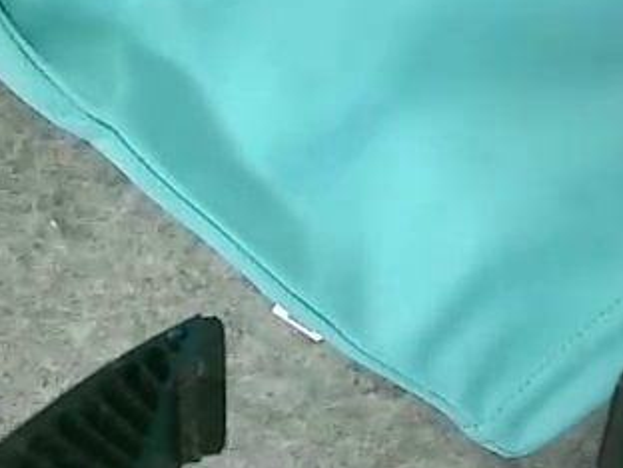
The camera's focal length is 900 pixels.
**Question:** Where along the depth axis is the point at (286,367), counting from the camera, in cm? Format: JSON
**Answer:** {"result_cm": 22.6}

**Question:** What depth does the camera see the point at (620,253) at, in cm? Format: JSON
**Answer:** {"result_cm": 19.6}

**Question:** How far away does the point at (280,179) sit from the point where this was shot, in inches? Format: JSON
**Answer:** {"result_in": 7.4}

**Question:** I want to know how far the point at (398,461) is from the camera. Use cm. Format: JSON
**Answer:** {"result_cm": 24.1}

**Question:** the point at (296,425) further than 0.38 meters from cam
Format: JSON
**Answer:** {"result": false}

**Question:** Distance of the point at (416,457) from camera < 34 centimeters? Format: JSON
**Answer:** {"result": true}

